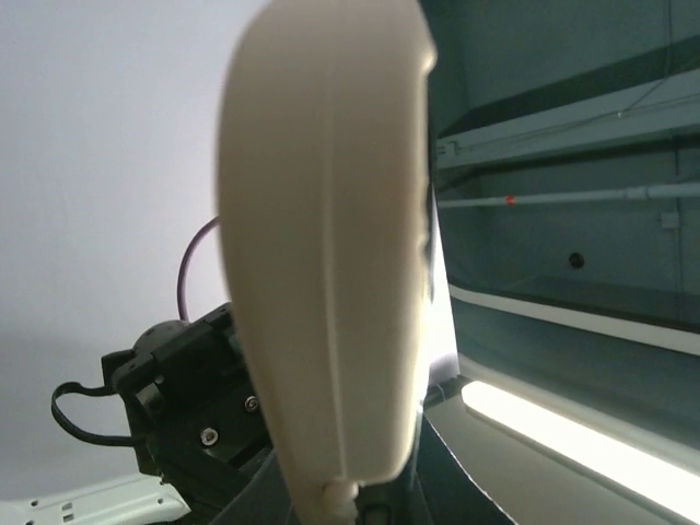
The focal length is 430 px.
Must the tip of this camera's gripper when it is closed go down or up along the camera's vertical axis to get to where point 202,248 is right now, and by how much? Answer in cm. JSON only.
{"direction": "up", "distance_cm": 6.5}

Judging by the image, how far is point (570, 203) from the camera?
8.543 ft

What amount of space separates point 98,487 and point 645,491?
2.236ft

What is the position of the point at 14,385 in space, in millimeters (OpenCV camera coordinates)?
(-496, 174, 618)

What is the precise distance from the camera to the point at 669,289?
2280mm

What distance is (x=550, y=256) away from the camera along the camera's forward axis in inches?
111.94

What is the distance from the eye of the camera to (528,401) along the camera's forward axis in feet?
2.654

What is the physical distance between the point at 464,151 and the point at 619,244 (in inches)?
43.92

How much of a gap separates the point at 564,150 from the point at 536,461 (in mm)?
2684

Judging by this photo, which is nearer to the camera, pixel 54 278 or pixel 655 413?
pixel 54 278

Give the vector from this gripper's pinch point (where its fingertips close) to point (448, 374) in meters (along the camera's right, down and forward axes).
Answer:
(0.214, 0.211, 0.878)

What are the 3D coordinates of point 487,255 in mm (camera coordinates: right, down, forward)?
(1023, -84, 3300)

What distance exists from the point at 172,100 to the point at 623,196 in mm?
2254

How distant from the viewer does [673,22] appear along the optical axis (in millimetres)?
2003

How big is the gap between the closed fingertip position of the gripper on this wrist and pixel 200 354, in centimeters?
12.8

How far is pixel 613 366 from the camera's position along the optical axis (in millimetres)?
2553

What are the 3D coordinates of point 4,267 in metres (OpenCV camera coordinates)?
(-0.497, 0.002, 0.602)

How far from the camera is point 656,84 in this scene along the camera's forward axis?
186.8 centimetres

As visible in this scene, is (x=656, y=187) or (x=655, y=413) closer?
(x=656, y=187)

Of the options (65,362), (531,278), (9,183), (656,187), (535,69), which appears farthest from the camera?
(531,278)

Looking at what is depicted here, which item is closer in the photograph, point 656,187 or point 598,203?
point 656,187

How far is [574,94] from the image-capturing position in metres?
2.486

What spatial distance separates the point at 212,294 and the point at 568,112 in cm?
217.7

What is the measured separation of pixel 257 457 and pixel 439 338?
2.631ft

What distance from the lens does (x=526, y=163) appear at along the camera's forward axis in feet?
9.068

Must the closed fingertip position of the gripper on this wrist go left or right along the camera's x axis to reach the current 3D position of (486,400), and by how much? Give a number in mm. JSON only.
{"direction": "right", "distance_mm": 262}

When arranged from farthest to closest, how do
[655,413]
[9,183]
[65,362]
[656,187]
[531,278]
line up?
1. [531,278]
2. [655,413]
3. [656,187]
4. [65,362]
5. [9,183]
